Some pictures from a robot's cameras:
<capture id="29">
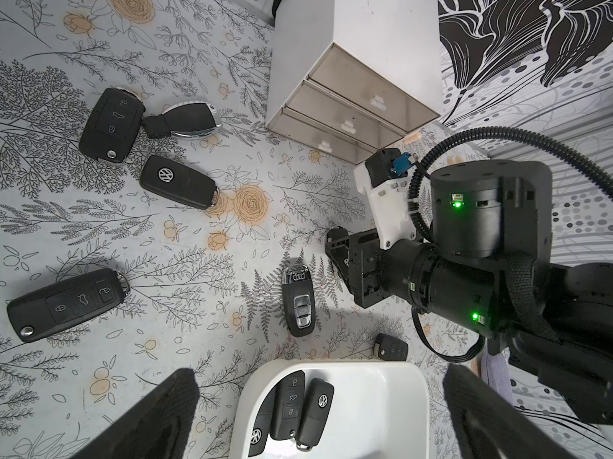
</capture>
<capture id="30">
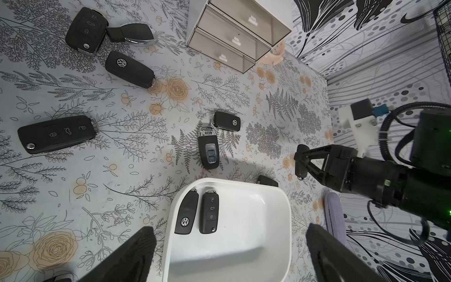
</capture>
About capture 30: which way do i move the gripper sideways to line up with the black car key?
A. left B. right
A.
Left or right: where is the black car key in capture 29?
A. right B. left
B.
